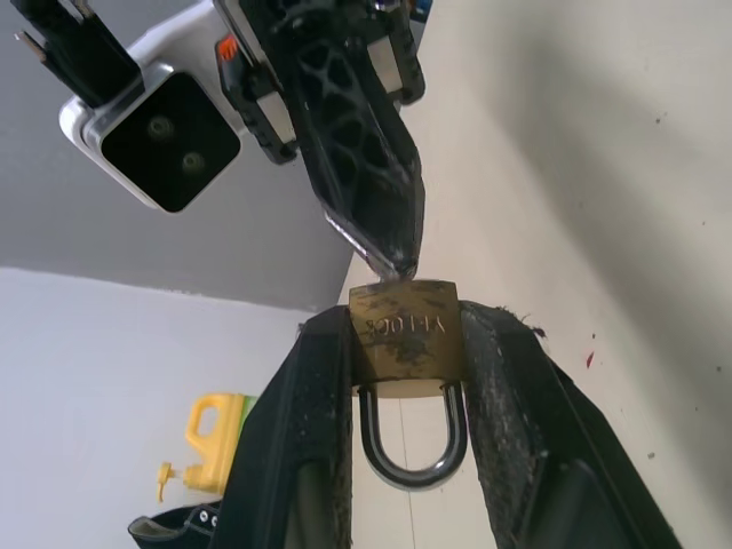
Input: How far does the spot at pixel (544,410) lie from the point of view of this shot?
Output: 6.5 cm from the camera.
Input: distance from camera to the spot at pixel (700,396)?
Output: Looks like 13.3 cm.
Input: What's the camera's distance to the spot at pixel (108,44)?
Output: About 14.4 cm.
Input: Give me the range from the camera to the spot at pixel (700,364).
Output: It's roughly 13.4 cm from the lens.
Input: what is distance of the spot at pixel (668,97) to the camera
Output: About 16.0 cm.
